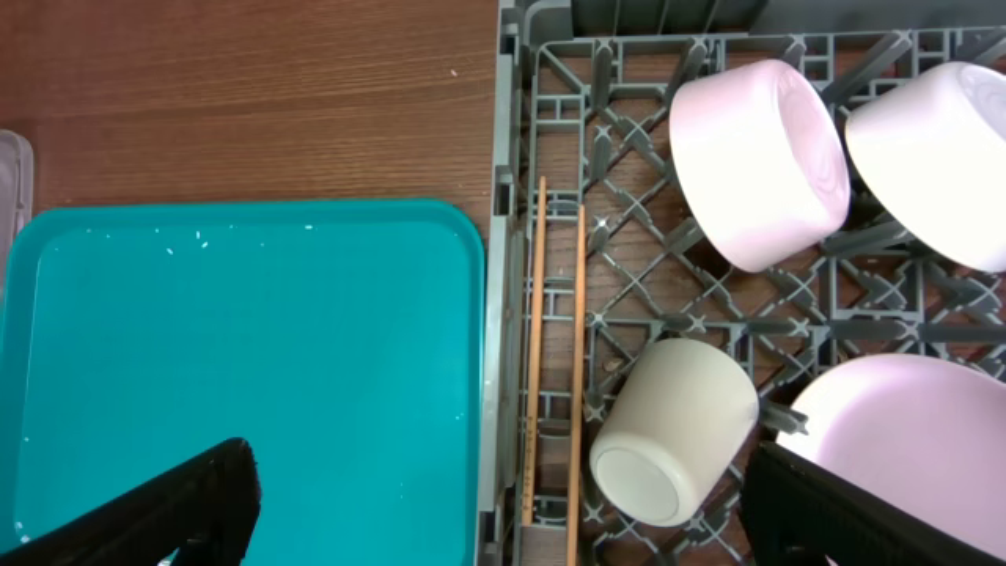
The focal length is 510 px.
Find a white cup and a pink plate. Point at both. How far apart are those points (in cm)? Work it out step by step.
White cup: pixel (673, 433), depth: about 24.8 cm
Pink plate: pixel (920, 433), depth: about 25.2 cm
Gap across the image: about 12.5 cm
Depth gap = 25.2 - 24.8 = 0.4 cm
Straight-line distance = sqrt(gap across the image^2 + depth gap^2) = sqrt(12.5^2 + 0.4^2) = 12.5 cm
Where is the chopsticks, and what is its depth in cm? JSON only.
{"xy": [579, 338], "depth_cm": 35.0}
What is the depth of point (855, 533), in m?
0.07
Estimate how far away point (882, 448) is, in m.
0.26
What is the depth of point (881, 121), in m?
0.27
